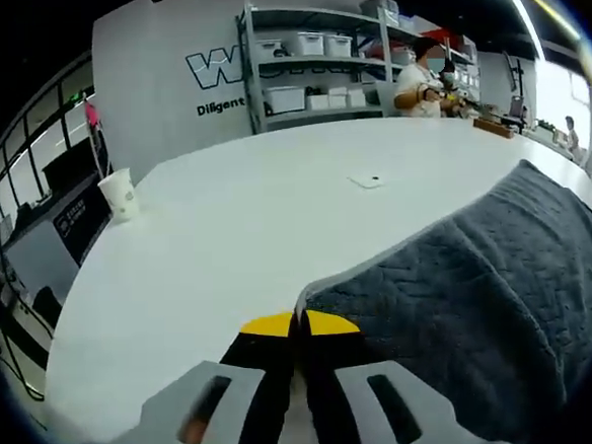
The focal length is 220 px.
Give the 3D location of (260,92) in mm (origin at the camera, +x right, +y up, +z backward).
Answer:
(-307, 1096, -1572)

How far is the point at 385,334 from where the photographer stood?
0.106 meters

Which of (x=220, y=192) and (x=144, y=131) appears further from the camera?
(x=144, y=131)

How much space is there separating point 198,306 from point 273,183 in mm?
230

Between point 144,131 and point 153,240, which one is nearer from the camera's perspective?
point 153,240

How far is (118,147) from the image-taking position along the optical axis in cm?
160.3

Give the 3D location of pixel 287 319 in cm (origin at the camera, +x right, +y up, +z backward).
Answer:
(-0.4, -4.6, -9.5)

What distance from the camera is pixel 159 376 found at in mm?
99

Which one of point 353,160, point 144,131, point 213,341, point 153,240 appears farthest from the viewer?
point 144,131

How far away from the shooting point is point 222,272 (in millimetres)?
187

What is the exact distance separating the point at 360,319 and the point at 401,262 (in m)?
0.064

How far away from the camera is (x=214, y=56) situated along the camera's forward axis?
1.687 meters

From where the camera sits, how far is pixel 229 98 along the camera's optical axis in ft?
6.595

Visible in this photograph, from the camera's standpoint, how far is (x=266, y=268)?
0.612ft

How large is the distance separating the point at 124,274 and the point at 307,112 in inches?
83.54

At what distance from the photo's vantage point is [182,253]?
216 mm

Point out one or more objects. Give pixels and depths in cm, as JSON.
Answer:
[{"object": "white table", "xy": [251, 228], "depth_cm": 24.1}, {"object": "paper cup", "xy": [122, 195], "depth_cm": 28.3}, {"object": "dark grey quilted towel", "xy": [474, 279], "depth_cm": 11.9}]

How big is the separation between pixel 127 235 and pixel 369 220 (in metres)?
0.355
